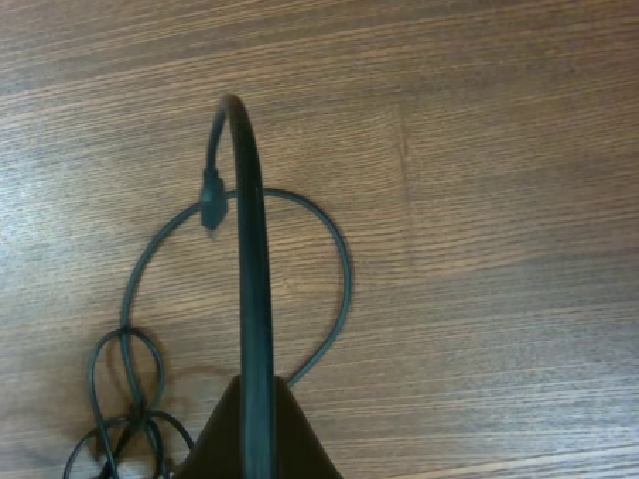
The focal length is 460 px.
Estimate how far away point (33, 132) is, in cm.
27.3
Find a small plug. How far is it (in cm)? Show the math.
Position in the image: (212, 199)
Opposite edges: (213, 168), (213, 229)
Apparent span = 229 − 168 = 61 px
Real span ≈ 3.6 cm
Distance from the camera = focal length × real span / apparent span = 460 × 3.6 / 61 = 27.1 cm
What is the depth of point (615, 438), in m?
0.27
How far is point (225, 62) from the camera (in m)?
0.26
